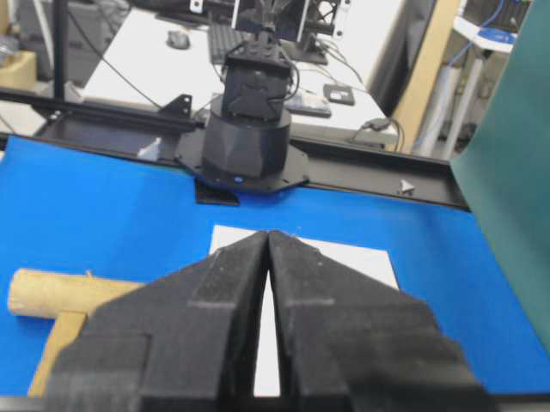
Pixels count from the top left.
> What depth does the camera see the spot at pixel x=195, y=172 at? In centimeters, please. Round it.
The spot at pixel x=195, y=172 sits about 75 centimeters away.
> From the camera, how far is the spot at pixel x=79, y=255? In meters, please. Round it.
Its depth is about 0.59 meters.
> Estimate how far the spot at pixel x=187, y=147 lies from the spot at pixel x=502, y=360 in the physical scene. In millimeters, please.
~494 millimeters
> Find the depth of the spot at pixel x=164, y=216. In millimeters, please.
686 millimeters, roughly.
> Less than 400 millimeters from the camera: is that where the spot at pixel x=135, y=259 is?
no
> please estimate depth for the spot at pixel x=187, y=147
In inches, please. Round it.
Estimated at 32 inches.
